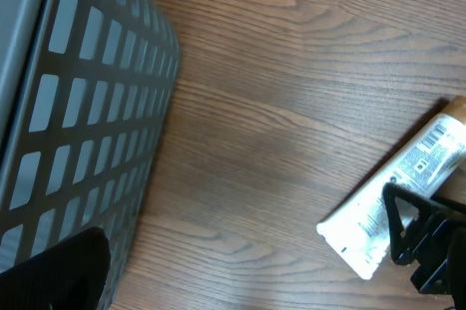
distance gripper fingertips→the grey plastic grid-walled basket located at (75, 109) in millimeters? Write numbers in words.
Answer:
One hundred thirty-two millimetres
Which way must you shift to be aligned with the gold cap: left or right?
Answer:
Right
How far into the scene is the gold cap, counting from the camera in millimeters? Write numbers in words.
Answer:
Three hundred thirty millimetres
